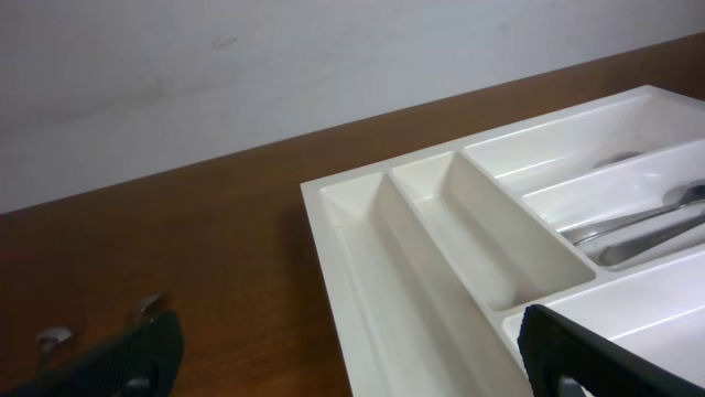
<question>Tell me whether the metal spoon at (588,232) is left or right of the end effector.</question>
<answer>For the metal spoon at (588,232), it's right.</answer>
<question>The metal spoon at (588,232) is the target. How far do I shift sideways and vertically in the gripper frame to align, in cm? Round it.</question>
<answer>Move 21 cm right and 9 cm down.</answer>
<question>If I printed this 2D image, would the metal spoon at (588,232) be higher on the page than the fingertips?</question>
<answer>Yes.</answer>
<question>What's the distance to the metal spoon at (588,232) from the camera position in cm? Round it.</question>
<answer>I'd estimate 32 cm.</answer>
